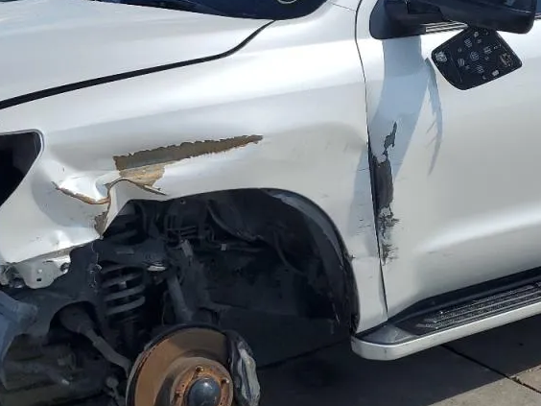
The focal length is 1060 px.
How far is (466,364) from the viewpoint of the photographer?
14.7ft

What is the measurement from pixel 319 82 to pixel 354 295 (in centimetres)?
73

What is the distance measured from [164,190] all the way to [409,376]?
170 cm

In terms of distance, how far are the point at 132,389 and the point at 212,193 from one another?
2.14 ft

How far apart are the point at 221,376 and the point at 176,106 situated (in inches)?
35.7

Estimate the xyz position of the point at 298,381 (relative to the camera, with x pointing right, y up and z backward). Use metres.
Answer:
(0.12, -0.73, -4.38)

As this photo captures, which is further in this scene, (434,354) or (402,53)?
(434,354)

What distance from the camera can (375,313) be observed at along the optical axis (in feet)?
11.8

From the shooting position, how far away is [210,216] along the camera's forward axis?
359 cm

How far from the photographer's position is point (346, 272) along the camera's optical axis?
353 cm

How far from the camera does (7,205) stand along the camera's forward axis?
2.92 metres

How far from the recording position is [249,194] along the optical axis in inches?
137

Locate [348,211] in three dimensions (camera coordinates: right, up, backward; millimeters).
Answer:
(256, -28, -3460)

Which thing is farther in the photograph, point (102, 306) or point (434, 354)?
point (434, 354)

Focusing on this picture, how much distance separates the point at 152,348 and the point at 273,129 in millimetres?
782

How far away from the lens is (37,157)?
2.94 metres

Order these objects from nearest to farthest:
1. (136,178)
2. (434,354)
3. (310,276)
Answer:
(136,178)
(310,276)
(434,354)

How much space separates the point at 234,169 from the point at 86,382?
906 mm

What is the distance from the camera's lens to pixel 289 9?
11.6 ft

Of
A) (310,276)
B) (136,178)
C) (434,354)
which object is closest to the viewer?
(136,178)

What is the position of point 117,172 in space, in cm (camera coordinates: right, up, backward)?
(-43, 9, -306)

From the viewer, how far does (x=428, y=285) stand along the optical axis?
12.2 feet
